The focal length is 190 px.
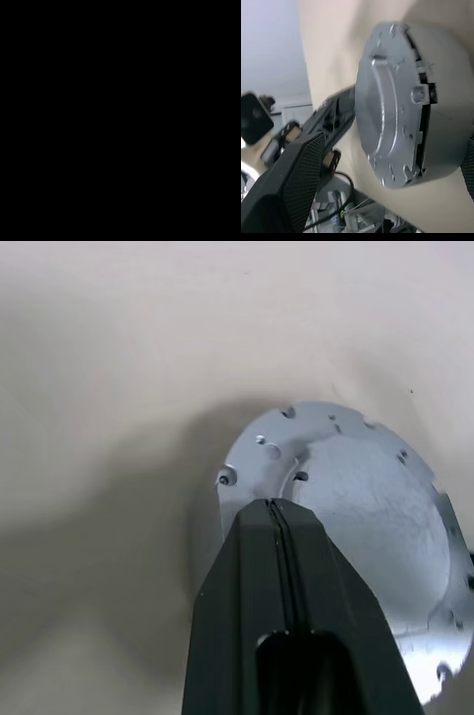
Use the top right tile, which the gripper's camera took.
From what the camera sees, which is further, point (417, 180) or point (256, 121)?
point (256, 121)

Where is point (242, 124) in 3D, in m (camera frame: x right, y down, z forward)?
(-0.093, 0.007, 0.155)

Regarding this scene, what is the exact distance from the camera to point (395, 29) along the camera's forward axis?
7.8 centimetres

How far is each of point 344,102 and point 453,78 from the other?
87 mm

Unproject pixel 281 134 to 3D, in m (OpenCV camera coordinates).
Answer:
(-0.064, 0.015, 0.161)

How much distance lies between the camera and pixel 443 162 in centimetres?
7.9

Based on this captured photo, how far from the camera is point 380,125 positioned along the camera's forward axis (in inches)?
3.59

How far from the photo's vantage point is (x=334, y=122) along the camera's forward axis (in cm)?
14.7

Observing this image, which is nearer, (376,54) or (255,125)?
(376,54)

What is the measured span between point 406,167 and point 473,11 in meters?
0.078

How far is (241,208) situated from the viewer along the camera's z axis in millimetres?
54

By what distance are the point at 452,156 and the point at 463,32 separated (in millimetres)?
61

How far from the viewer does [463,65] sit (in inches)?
2.90

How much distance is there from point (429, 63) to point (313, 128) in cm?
10.8

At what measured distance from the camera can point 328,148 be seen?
15.8cm

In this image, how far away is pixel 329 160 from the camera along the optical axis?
0.171m

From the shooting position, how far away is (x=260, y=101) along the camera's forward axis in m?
0.178

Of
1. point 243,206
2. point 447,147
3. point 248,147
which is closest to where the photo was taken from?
point 243,206

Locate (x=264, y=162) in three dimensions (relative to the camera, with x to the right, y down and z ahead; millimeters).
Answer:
(-79, 39, 163)

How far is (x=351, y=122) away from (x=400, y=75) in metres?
0.079

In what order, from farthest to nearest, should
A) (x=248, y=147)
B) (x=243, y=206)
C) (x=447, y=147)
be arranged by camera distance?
(x=248, y=147) → (x=447, y=147) → (x=243, y=206)

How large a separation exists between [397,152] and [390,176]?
16mm
